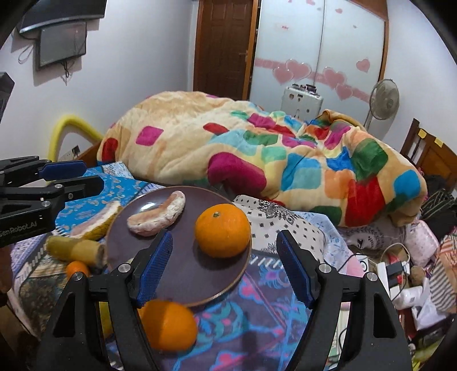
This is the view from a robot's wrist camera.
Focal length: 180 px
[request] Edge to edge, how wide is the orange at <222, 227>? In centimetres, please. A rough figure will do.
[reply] I'd say 6 cm.
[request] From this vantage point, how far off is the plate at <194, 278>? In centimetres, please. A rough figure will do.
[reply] It's roughly 18 cm from the lens.
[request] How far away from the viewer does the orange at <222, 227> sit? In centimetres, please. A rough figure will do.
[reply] 18 cm from the camera.
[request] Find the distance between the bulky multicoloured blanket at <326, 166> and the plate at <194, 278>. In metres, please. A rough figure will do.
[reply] Around 0.49 m.
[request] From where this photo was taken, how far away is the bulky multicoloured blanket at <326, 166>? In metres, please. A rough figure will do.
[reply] I'd estimate 0.48 m.
